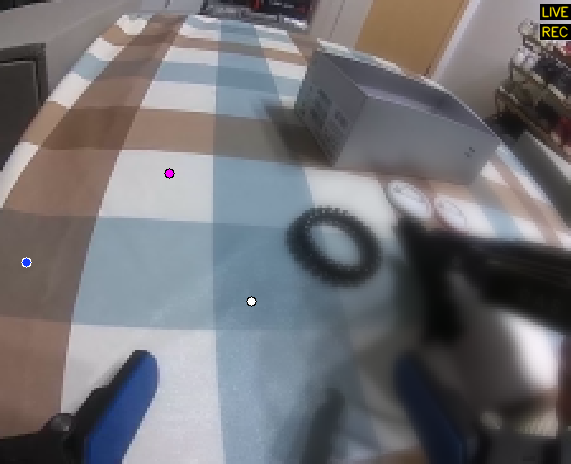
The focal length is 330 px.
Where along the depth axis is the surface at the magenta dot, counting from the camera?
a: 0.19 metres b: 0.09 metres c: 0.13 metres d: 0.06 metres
a
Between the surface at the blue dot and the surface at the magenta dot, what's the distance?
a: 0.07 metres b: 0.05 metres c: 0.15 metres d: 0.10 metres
d
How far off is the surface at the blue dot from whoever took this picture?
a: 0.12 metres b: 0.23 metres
a
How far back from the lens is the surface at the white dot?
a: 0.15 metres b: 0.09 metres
a
